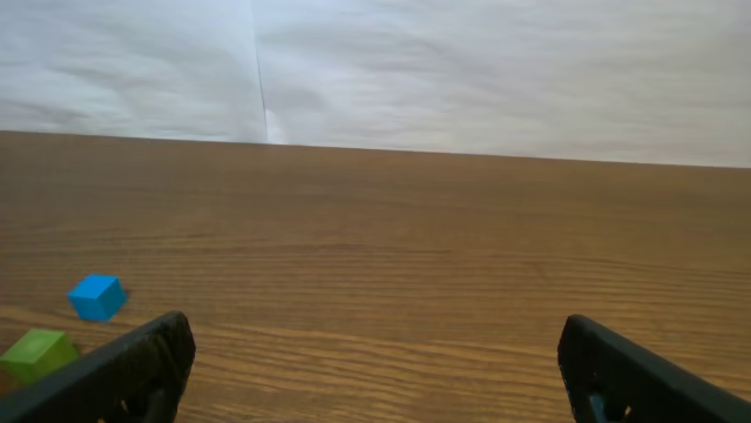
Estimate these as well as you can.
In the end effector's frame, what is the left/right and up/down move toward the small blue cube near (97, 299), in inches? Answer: Shift 8.9 in left and 5.2 in down.
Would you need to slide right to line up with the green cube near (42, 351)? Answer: No.
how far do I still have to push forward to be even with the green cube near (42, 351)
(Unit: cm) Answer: Roughly 10.9 cm.
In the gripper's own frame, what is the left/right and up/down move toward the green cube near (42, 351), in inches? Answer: Go 9.0 in left and 5.2 in down.
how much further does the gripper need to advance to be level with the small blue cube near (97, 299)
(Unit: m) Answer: Around 0.162 m forward.
